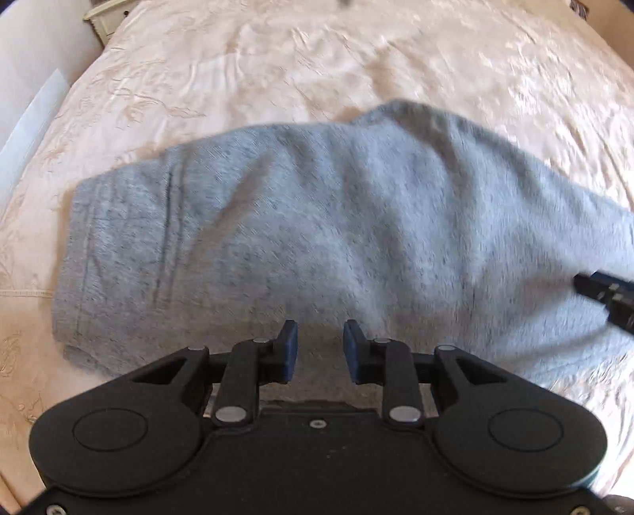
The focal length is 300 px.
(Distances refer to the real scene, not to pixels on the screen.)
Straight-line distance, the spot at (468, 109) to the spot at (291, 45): 24.6 cm.
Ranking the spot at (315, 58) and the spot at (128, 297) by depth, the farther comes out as the spot at (315, 58).
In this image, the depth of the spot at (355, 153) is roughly 21.6 cm.
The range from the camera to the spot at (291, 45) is 32.0 cm.
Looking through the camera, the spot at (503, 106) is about 29.1 cm away.
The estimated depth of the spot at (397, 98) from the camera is 27.5 cm.
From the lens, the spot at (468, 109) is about 28.1 cm away.
